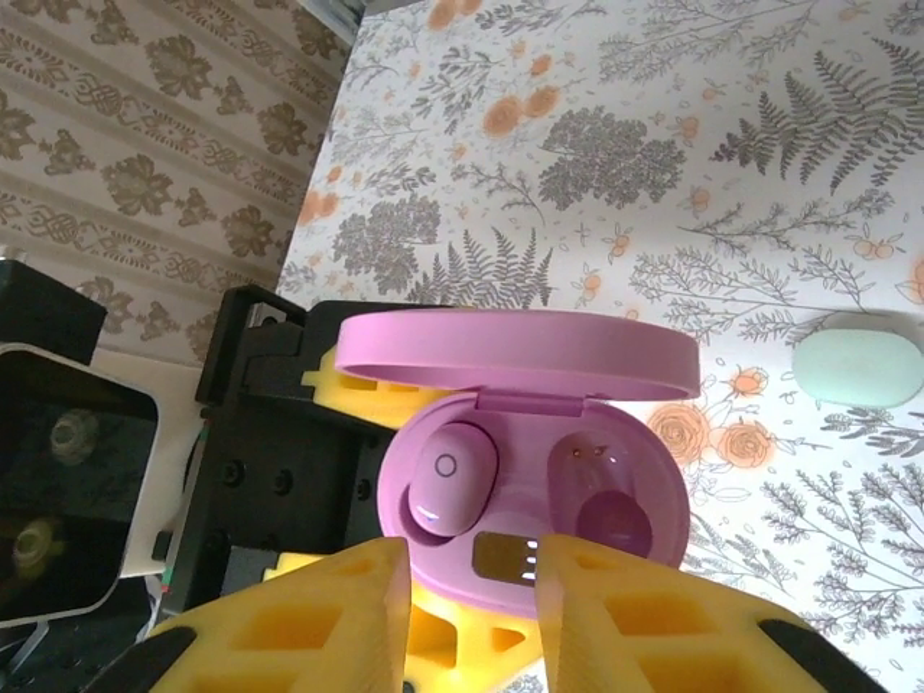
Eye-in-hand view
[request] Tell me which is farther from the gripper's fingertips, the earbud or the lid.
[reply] The lid
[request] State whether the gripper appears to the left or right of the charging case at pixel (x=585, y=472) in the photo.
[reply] Left
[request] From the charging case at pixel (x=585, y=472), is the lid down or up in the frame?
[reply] Up
